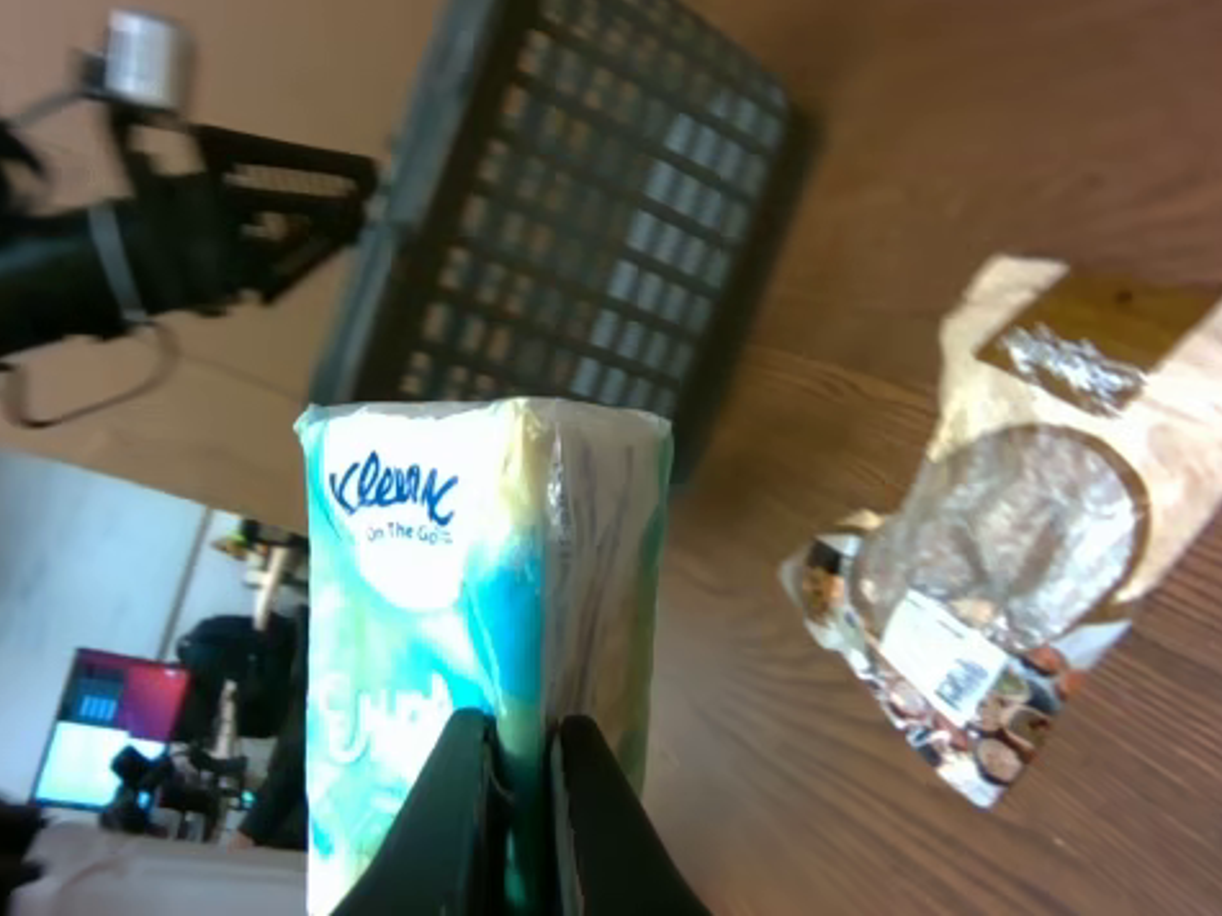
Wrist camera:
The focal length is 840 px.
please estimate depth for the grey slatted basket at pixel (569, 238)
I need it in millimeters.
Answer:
Approximately 564 millimeters.
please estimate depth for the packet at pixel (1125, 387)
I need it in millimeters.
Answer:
Approximately 332 millimeters.
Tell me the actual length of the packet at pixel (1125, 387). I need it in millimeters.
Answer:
Approximately 215 millimeters.
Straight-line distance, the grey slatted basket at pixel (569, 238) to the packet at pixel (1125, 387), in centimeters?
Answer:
Approximately 33.9 centimeters.
